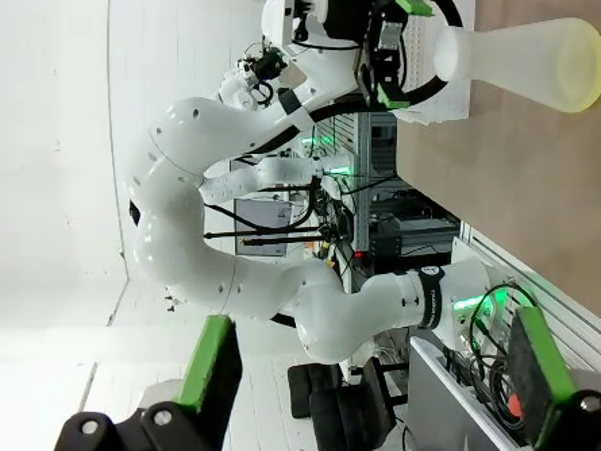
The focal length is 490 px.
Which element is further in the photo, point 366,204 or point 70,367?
point 70,367

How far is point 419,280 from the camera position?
92.5 centimetres

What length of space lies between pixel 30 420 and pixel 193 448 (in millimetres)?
3488

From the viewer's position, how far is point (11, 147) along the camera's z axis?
12.319 ft

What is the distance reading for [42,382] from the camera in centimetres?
314.8

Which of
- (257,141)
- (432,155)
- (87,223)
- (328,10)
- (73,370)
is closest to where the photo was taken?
(328,10)

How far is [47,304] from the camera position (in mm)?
4026

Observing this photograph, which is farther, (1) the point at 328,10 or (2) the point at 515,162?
(2) the point at 515,162

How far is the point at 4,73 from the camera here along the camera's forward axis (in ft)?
11.625

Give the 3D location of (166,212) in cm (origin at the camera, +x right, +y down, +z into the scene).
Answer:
(-20.3, -1.8, 72.8)

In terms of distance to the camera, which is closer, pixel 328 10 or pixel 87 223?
pixel 328 10

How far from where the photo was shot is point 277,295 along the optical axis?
0.864m

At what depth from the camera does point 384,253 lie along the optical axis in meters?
2.211

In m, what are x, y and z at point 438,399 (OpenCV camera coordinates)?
(0.316, 0.415, 1.082)

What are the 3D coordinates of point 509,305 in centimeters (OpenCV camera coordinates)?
(39.3, 15.7, 86.5)

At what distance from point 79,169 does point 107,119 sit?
1.653ft

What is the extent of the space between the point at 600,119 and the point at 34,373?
3.838 metres

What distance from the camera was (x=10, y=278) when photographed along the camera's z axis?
4099mm

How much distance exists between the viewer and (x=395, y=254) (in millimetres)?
2211

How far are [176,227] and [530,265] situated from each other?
1.681 feet

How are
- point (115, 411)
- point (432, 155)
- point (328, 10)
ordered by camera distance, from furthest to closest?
point (115, 411), point (432, 155), point (328, 10)

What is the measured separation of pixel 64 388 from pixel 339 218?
2406 millimetres

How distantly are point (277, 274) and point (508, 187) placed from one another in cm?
42.9
